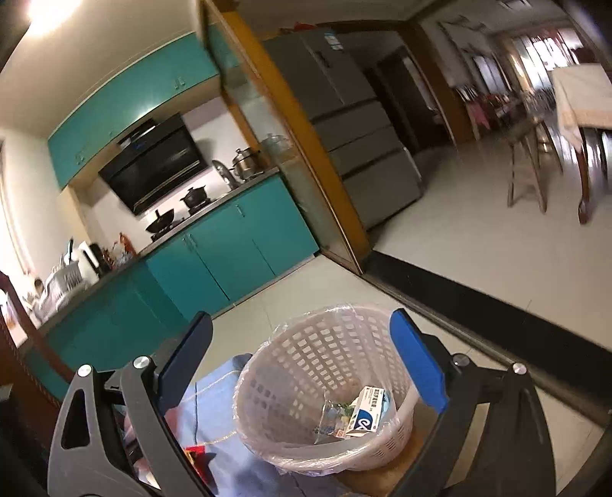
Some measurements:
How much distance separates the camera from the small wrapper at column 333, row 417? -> Around 0.39 metres.
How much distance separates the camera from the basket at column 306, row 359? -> Around 0.41 metres.
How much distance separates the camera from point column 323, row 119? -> Around 1.55 metres.
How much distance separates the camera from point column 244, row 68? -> Around 1.10 metres.
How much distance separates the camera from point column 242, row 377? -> Around 0.33 metres.
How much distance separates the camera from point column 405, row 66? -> Around 3.09 metres.
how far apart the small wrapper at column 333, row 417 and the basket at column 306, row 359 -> Around 0.15 metres.
